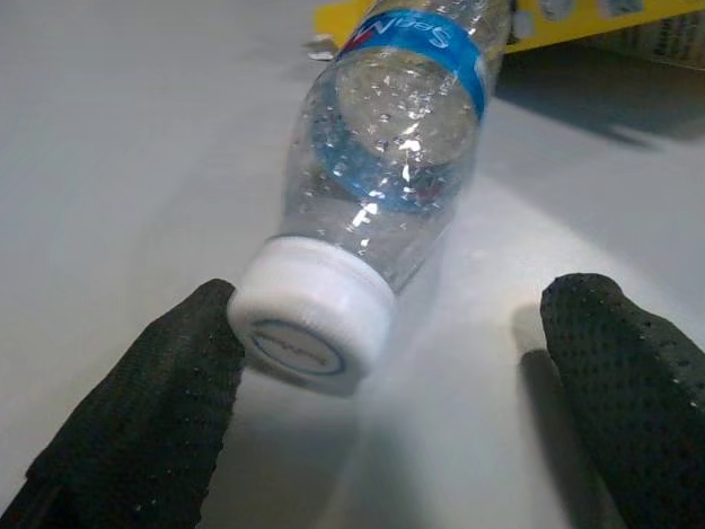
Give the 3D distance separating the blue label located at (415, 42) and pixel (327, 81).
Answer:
0.9 inches
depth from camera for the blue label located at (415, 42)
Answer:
4.4 inches
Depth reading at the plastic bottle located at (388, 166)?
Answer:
3.8 inches
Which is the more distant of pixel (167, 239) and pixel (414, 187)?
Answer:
Pixel (167, 239)
